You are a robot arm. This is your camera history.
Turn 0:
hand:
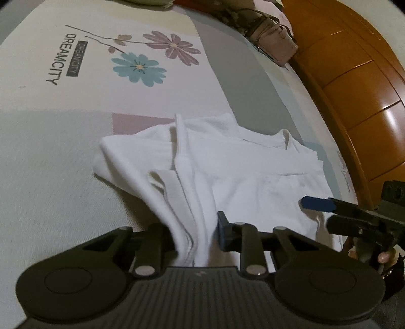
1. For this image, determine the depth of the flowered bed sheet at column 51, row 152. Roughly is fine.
around 11 cm
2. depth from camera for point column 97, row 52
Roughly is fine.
around 17 cm
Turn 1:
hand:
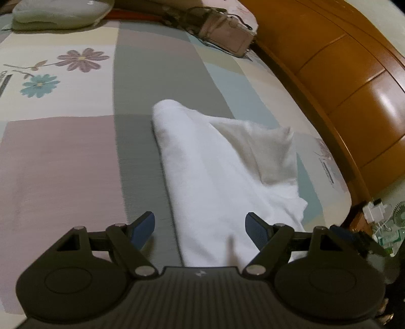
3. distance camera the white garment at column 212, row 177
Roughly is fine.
around 23 cm
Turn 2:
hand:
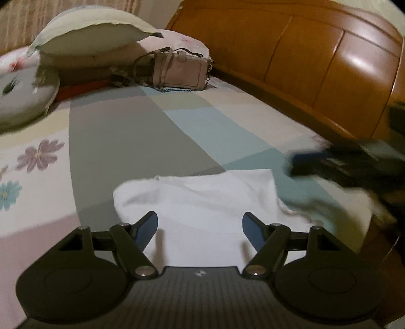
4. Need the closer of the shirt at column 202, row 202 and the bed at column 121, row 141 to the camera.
the shirt
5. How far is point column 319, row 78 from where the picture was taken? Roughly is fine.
around 53 cm
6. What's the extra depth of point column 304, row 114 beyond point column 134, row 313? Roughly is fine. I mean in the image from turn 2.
around 57 cm
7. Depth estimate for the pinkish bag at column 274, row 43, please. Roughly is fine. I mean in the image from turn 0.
around 57 cm
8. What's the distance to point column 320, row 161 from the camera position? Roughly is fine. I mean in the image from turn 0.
around 37 cm
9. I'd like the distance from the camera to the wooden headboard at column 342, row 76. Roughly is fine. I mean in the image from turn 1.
around 54 cm
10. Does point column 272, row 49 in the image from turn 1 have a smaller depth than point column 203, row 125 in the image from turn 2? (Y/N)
N
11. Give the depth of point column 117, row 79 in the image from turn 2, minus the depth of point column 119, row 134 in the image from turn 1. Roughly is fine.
31 cm
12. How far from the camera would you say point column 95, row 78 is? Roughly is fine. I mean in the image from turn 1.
around 25 cm
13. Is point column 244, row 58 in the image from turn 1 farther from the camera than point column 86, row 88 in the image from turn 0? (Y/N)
Y
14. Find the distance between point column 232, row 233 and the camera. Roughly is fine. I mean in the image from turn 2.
around 20 cm
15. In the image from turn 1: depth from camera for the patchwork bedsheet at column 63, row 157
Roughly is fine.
around 17 cm
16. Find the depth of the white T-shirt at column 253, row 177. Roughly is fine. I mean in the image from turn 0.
around 20 cm
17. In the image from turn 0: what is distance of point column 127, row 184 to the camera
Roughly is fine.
around 12 cm
